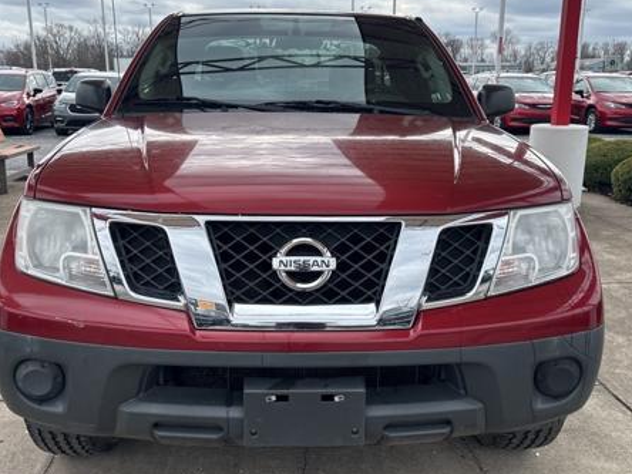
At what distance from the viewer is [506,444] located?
257 centimetres

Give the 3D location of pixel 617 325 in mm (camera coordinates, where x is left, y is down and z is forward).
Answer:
(-1849, 542, 4169)

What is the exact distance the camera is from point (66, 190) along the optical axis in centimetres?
203

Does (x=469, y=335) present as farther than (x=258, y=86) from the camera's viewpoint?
No

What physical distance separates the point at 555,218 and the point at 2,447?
2318mm

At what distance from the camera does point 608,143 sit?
30.8 feet

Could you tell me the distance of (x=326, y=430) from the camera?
1909mm

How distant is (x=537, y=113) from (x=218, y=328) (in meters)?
15.3

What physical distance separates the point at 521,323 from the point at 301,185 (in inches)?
29.2

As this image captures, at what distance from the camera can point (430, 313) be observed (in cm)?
191

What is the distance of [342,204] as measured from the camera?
1.88 metres

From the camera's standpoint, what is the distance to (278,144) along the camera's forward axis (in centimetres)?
232

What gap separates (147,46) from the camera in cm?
350

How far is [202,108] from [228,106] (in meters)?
0.11

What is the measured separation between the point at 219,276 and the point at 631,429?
6.87 ft

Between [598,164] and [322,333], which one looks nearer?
[322,333]

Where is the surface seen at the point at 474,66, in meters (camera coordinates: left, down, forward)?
(-10.97, -11.81, 47.04)

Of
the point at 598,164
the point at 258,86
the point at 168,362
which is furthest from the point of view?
the point at 598,164

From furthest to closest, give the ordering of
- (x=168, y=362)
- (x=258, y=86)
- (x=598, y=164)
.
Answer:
1. (x=598, y=164)
2. (x=258, y=86)
3. (x=168, y=362)

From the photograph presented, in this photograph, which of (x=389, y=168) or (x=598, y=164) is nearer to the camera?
(x=389, y=168)

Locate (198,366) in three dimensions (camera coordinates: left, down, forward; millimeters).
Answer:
(323, 356, 1869)

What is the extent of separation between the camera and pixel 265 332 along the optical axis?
186 centimetres

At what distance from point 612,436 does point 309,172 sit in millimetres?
1882
